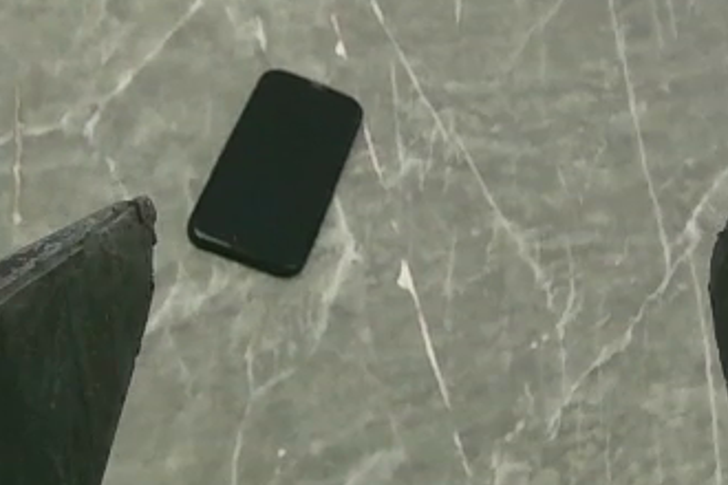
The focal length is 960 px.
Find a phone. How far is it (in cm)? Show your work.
Pixel: (261, 208)
Opposite edges: (221, 150), (332, 194)
Span in pixels = sqrt((332 - 221)**2 + (194 - 150)**2) = 119 px
Real span ~ 7.6 cm
Distance = focal length * real span / span in pixels = 960 * 7.6 / 119 = 61.3 cm
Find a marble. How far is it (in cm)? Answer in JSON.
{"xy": [429, 442], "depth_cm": 54.1}
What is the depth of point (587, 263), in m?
0.658
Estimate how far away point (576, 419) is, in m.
0.580
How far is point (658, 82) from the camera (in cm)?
80.5
